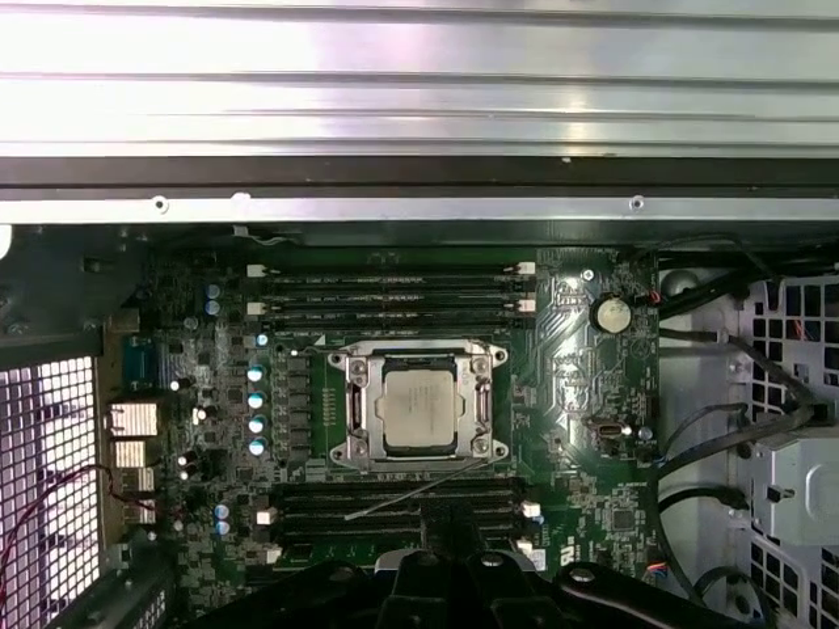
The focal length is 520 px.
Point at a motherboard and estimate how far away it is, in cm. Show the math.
Location: (321, 383)
Edges: (158, 436), (657, 394)
Span in pixels = sqrt((657 - 158)**2 + (436 - 394)**2) = 501 px
Physical span ~ 28.8 cm
Depth = focal length * physical span / span in pixels = 520 * 28.8 / 501 = 29.9 cm
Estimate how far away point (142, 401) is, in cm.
26.6
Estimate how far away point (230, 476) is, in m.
0.30
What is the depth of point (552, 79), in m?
0.32
